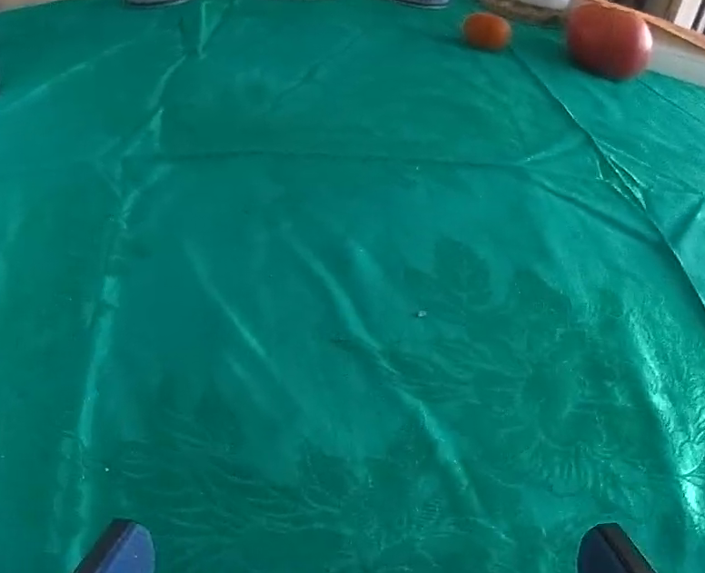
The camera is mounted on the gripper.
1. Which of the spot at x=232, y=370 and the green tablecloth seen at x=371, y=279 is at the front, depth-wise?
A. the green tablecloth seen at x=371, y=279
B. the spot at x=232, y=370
B
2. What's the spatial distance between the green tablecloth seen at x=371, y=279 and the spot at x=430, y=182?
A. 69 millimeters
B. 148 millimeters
A
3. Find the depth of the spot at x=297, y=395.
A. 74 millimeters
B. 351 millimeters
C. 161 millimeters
C
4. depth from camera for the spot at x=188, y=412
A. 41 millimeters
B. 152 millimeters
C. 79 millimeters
B
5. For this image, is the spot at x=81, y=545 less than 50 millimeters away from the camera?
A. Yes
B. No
B
